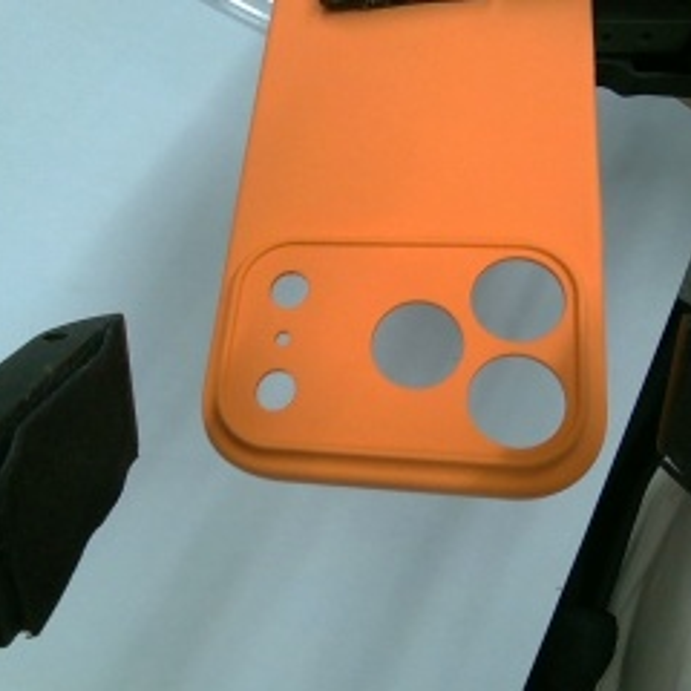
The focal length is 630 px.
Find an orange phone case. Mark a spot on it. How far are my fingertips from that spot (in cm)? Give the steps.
Where the fingertips would meet: pixel (415, 357), depth ≈ 11.2 cm
Orange phone case: pixel (421, 174), depth ≈ 12.7 cm
Ahead = object depth - fingertip depth = 12.7 - 11.2 = 1.5 cm
Right of the fingertips ≈ 0.3 cm
Down from the fingertips ≈ -3.7 cm
Straight-line distance = √(ahead² + right² + down²) = √(1.5² + 0.3² + (-3.7)²) = 4.0 cm
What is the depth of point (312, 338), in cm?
11.7
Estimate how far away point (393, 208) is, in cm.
12.5
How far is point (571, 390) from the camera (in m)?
0.108
